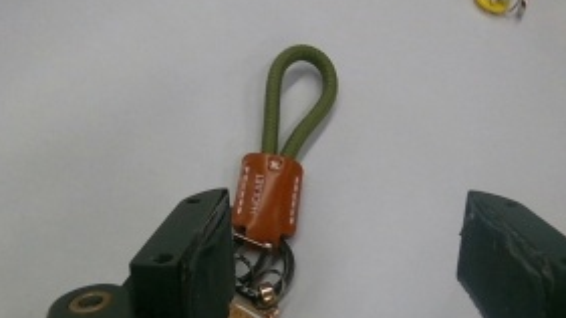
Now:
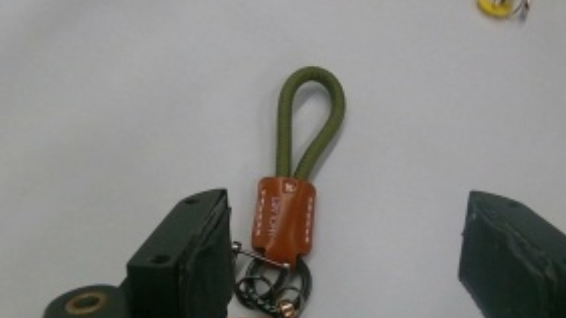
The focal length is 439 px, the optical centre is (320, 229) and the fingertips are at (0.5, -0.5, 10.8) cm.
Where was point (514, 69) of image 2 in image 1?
[511, 65]
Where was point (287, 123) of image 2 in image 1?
[275, 100]
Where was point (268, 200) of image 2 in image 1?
[252, 177]
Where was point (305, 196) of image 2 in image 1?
[291, 175]
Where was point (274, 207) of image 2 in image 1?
[257, 185]
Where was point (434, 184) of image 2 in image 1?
[427, 172]
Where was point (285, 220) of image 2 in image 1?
[268, 199]
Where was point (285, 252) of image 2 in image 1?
[267, 233]
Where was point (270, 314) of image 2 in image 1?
[248, 298]
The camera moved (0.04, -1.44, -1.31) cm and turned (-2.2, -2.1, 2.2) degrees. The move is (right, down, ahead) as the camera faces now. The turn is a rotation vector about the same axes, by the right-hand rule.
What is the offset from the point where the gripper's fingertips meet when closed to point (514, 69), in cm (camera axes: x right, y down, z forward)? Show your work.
In image 1: (511, 65)
Lens distortion: small
With the camera's turn undone = (511, 65) rotated by (2.2, 2.1, -2.2) degrees = (527, 35)
Parallax in y = 35 − 69 = -34 px
Pixels from centre = 35 − 229 = -194 px
Depth = (focal length × move down − pixels from centre × move ahead) / parallax = (439 × (-1.44) − (-194) × (-1.31)) / (-34) = (-632.16 − 254.14) / (-34) = -886.3 / (-34) = 26.1 cm
Right of the camera = (x − centre x) × depth / focal length = (514 − 320) × 26.1 / 439 = 11.5 cm
Down from the camera = (y − centre y) × depth / focal length = (69 − 229) × 26.1 / 439 = -9.5 cm
From the fingertips = (right, down, depth) − fingertips = (11.5, -9.5, 26.1) − (0.5, -0.5, 10.8) = (11.0, -9.0, 15.3) cm
Would the fingertips close on that exact spot? no
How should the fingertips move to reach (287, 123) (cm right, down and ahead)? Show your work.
In image 1: (275, 100)
Lens distortion: small
With the camera's turn undone = (275, 100) rotated by (2.2, 2.1, -2.2) degrees = (285, 83)
Parallax in y = 83 − 123 = -40 px
Pixels from centre = 83 − 229 = -146 px
Depth = (focal length × move down − pixels from centre × move ahead) / parallax = (439 × (-1.44) − (-146) × (-1.31)) / (-40) = (-632.16 − 191.26) / (-40) = -823.42 / (-40) = 20.6 cm
Right of the camera = (x − centre x) × depth / focal length = (287 − 320) × 20.6 / 439 = -1.5 cm
Down from the camera = (y − centre y) × depth / focal length = (123 − 229) × 20.6 / 439 = -5.0 cm
From the fingertips = (right, down, depth) − fingertips = (-1.5, -5.0, 20.6) − (0.5, -0.5, 10.8) = (-2.0, -4.5, 9.8) cm
Would the fingertips close on that exact spot? no
